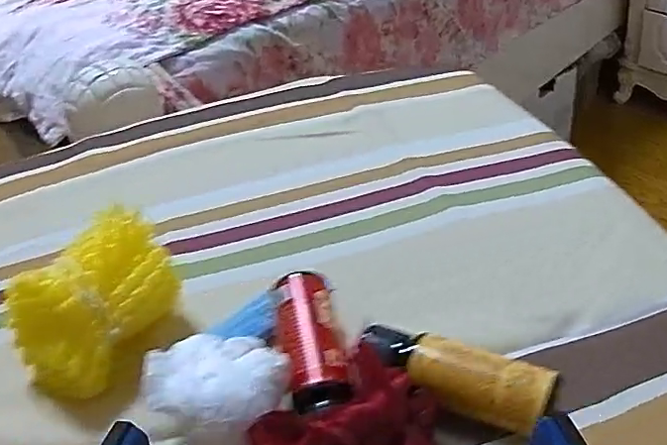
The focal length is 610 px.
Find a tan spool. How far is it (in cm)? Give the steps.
Pixel: (480, 389)
Edges: (407, 358), (548, 408)
Apparent size = √((548 − 407)² + (408 − 358)²) = 150 px
Physical size ≈ 5.0 cm
Distance from the camera = focal length × physical size ÷ apparent size = 610 × 5.0 ÷ 150 = 20.3 cm
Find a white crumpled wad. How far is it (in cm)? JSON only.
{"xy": [217, 387], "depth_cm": 18.2}
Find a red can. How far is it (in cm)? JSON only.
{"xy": [311, 341], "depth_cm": 21.0}
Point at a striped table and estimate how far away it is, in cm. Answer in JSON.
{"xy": [429, 201], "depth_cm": 30.0}
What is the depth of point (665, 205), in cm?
132.5
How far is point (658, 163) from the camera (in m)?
1.459
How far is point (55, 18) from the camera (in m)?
0.615
